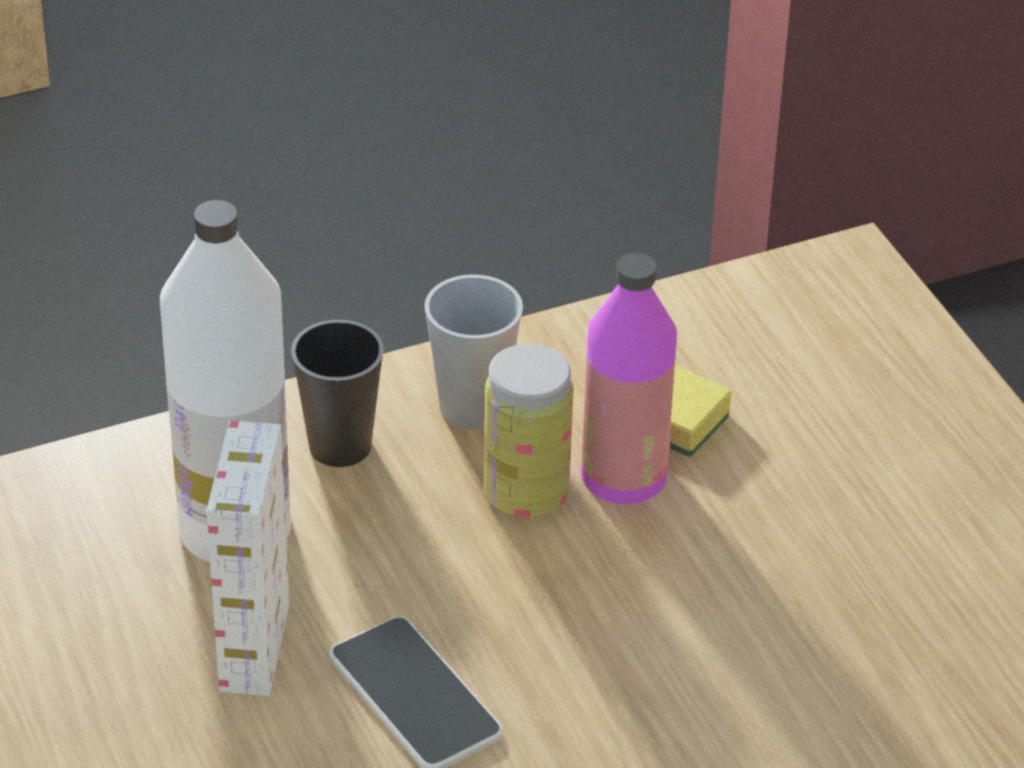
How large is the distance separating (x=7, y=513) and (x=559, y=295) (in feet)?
5.715

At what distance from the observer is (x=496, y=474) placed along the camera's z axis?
228.4 cm

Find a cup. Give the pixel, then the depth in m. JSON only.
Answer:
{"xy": [469, 341], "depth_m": 2.307}

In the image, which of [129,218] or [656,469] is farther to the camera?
[129,218]

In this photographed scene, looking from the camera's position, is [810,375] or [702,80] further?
[702,80]

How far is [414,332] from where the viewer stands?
390.4 centimetres

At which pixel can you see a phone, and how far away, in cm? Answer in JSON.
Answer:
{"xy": [416, 693], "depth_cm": 215.6}

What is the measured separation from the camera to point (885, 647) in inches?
87.04

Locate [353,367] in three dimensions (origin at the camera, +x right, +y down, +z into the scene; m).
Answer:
(-0.127, -0.013, 2.345)

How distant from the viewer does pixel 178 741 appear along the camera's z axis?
212.8 cm

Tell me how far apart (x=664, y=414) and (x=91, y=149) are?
6.810 feet

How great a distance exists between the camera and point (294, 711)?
7.061 ft

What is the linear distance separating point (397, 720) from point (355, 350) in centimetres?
33.9

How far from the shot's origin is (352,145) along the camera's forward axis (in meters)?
4.208

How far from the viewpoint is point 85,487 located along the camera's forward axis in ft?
7.627

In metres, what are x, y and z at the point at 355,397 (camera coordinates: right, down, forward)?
(-0.122, 0.011, 2.290)

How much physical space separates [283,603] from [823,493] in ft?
1.467

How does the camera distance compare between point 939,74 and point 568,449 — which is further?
point 939,74

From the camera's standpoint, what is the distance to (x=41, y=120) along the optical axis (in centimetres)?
423.9
